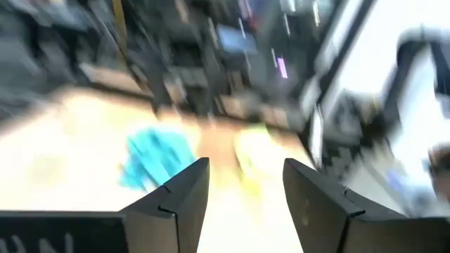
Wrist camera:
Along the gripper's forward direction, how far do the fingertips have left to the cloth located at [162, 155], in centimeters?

30

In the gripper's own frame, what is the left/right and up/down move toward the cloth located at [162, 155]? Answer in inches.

left 5, then down 6

